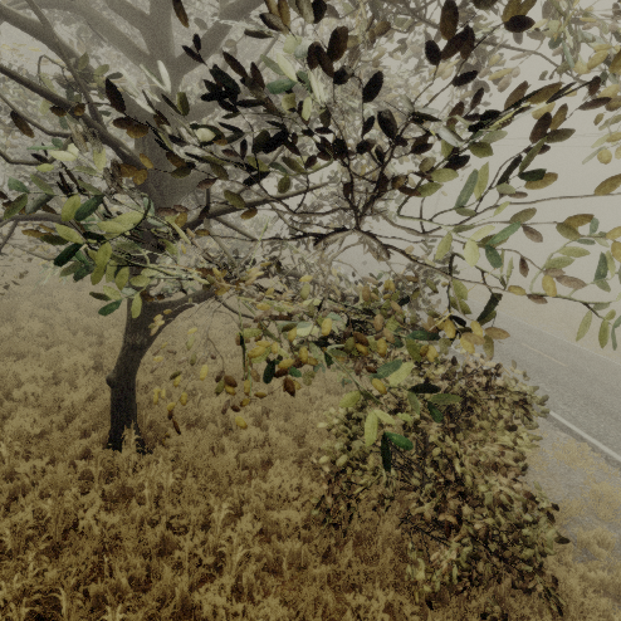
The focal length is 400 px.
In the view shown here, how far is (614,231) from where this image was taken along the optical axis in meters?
2.25

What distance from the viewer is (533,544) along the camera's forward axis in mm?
4464

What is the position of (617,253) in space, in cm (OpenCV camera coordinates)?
(165, -31, 225)

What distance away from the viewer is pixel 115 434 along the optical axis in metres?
6.79

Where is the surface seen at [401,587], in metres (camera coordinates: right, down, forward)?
(1.13, 3.48, 5.09)

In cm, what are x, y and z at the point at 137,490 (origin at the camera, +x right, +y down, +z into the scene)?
(-267, 277, 604)

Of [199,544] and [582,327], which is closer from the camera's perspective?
[582,327]

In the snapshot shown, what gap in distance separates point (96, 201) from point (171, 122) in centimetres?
434

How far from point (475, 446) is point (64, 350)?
968 cm

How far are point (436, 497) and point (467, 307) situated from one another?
2575mm

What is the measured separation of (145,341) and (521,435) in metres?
5.56

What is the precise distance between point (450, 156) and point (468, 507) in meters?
4.16

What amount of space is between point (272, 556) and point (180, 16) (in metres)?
5.91

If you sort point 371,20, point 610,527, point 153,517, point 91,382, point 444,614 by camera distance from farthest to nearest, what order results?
1. point 91,382
2. point 610,527
3. point 153,517
4. point 444,614
5. point 371,20

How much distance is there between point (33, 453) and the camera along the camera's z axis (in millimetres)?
6477

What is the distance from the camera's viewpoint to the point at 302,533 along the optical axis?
19.3ft

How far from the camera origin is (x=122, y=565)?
16.0 ft

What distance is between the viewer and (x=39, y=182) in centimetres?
210

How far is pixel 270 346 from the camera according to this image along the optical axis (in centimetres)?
258

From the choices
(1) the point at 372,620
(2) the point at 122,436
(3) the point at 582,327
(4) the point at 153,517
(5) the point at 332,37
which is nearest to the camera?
(5) the point at 332,37

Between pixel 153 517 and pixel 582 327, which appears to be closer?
pixel 582 327

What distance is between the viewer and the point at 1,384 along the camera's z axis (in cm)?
793
